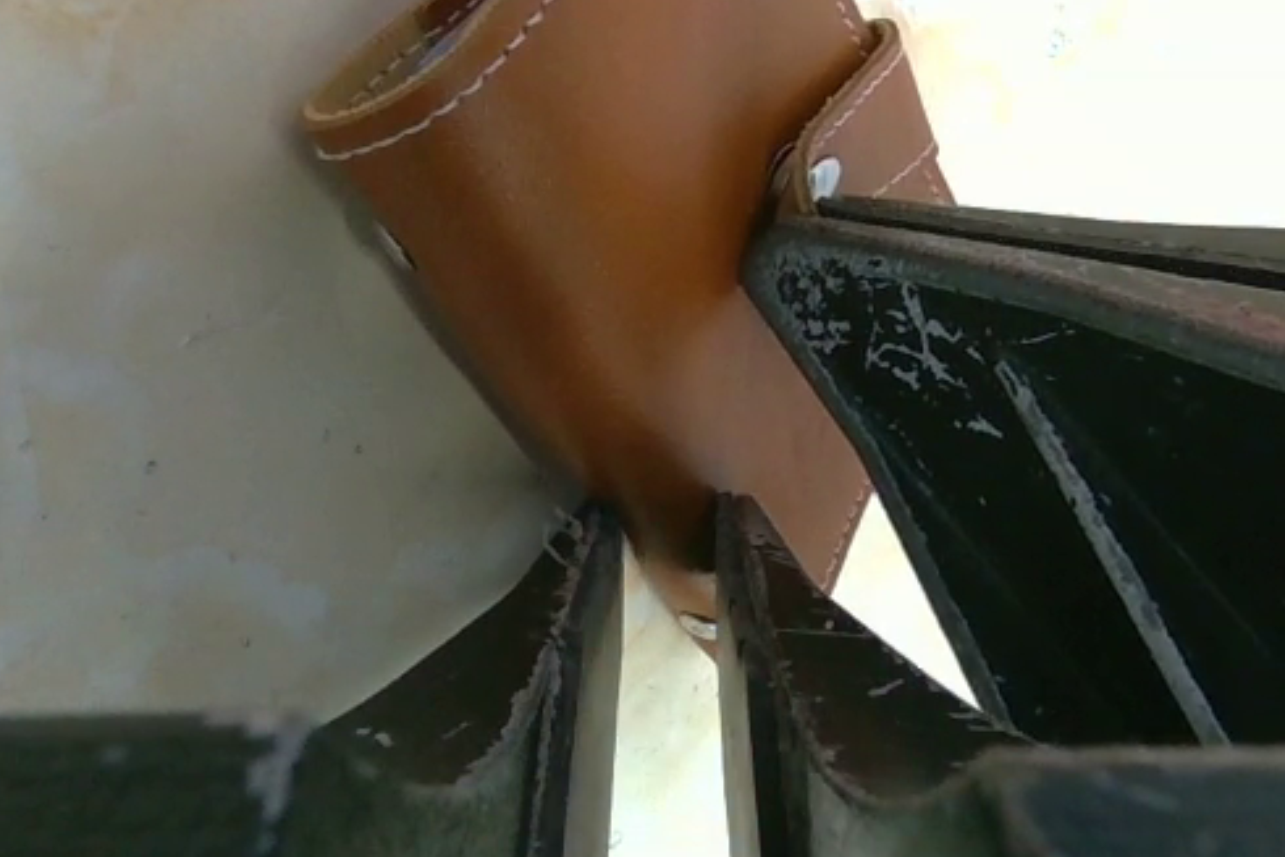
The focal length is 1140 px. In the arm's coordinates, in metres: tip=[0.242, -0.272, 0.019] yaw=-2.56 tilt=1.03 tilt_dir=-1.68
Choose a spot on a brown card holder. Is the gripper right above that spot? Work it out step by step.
Brown card holder: pixel (557, 127)
Going straight down, the gripper lands at: (663, 521)
Error right in the image: about -0.027 m
Error up in the image: about 0.049 m
Image right, in the arm's axes = (cos(yaw), sin(yaw)) = (cos(-2.56), sin(-2.56)) = (-0.836, -0.549)
Image up, in the arm's axes = (-sin(yaw), cos(yaw)) = (0.549, -0.836)
Move = error right * image right + error up * image up = -0.027 * (-0.836, -0.549) + 0.049 * (0.549, -0.836) = (0.049, -0.026) m
New position = tip + move = (0.242, -0.272) + (0.049, -0.026) = (0.291, -0.298) m
Distance to move = sqrt(0.049^2 + (-0.026)^2) = 0.055 m
Lined up (within 0.02 m)? 0.055 >= 0.02, so no
